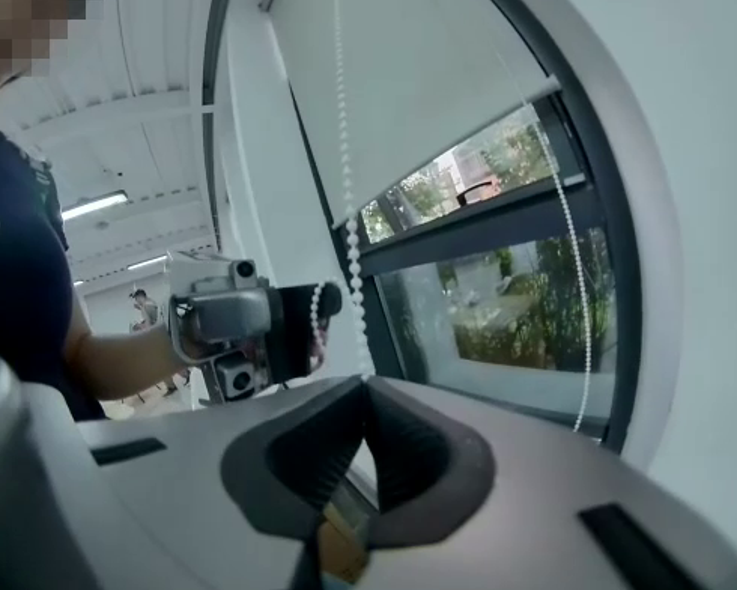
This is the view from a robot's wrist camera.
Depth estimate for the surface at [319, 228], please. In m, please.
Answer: 0.77 m
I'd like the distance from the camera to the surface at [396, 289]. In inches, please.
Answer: 37 in
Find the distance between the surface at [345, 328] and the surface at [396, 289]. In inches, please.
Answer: 11 in
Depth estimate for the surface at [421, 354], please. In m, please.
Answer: 1.01 m
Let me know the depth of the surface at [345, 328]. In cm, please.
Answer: 81 cm
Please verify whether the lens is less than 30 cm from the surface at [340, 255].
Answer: no
